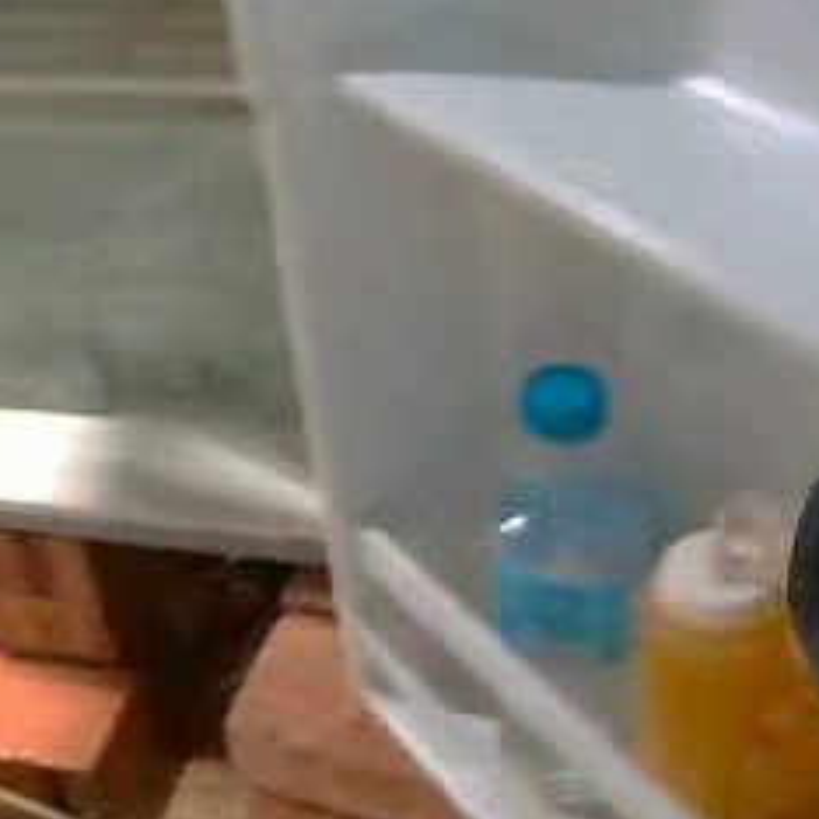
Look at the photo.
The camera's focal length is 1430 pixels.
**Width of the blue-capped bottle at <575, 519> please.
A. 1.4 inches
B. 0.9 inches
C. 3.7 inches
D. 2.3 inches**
D

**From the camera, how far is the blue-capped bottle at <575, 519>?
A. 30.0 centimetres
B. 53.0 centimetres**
B

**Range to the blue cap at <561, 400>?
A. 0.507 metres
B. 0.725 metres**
A

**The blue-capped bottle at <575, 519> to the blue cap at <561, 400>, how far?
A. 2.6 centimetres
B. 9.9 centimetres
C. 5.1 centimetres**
C

